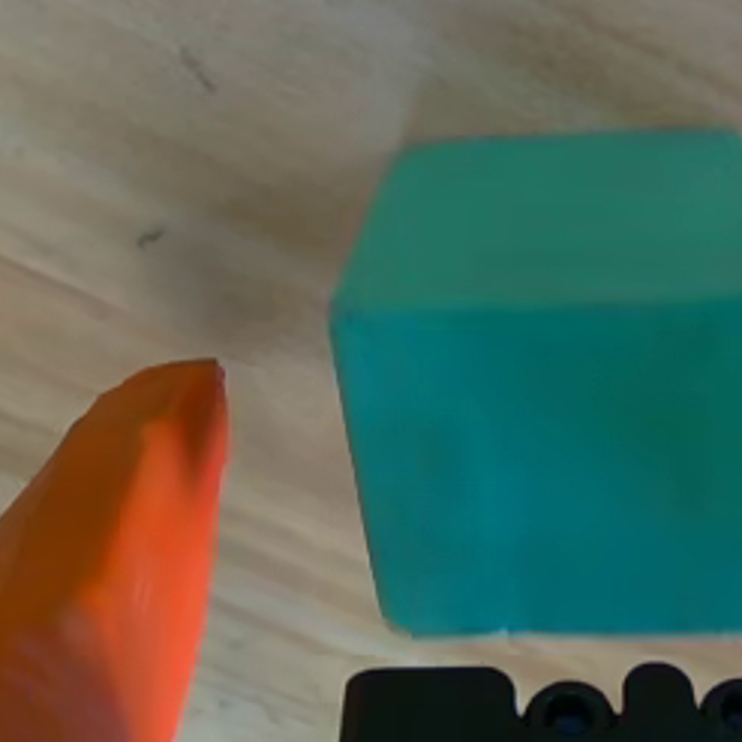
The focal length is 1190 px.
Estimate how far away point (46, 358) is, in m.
0.160
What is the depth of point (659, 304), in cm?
10.4
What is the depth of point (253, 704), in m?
0.192
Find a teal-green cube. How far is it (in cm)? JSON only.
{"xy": [557, 304], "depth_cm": 10.5}
